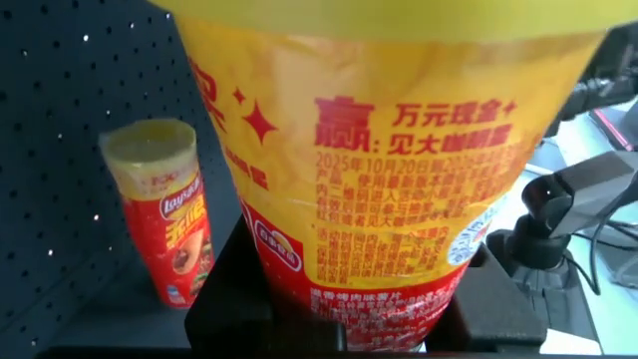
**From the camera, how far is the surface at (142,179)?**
24.5 centimeters

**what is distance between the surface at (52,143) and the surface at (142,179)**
9.9 centimeters

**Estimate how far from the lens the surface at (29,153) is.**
26.2 centimeters

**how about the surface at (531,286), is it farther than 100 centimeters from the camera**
No

